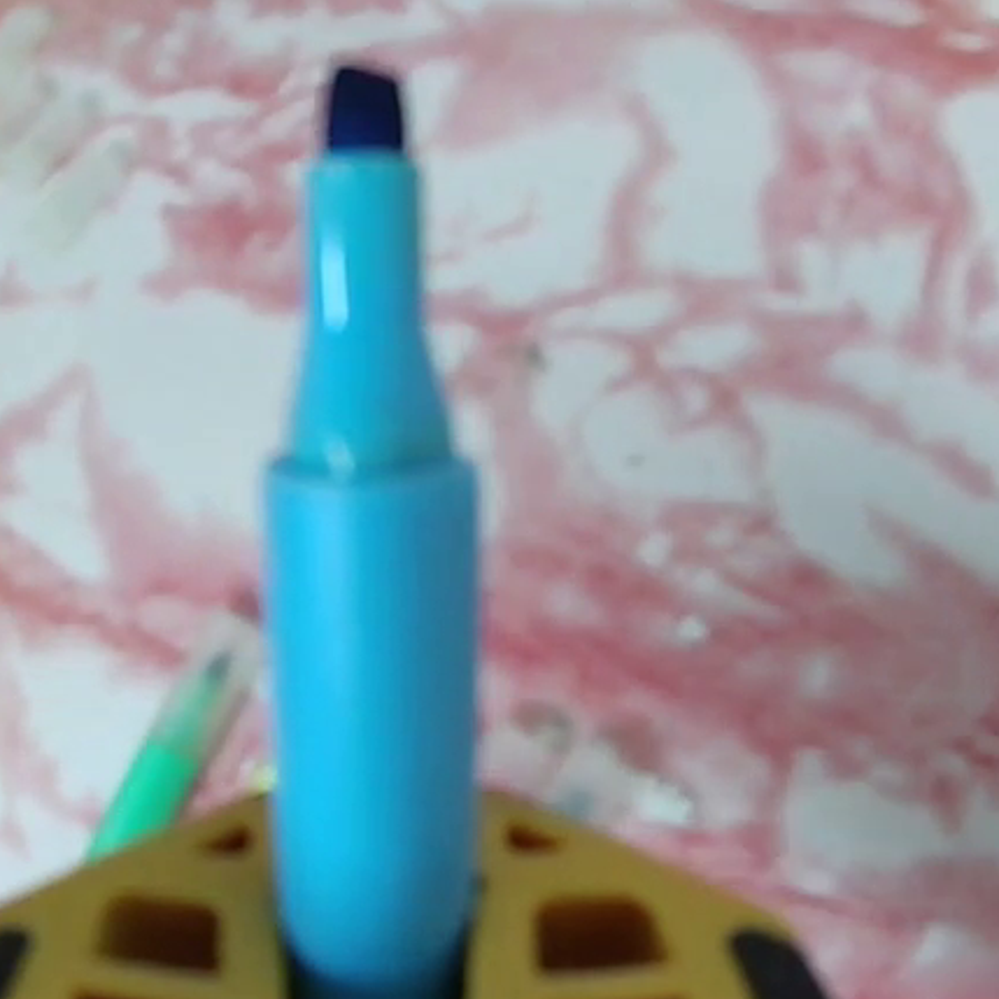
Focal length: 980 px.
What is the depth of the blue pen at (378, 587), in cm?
6.1
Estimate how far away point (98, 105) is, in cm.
32.3
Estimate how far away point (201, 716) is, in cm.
21.1
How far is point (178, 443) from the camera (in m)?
0.252
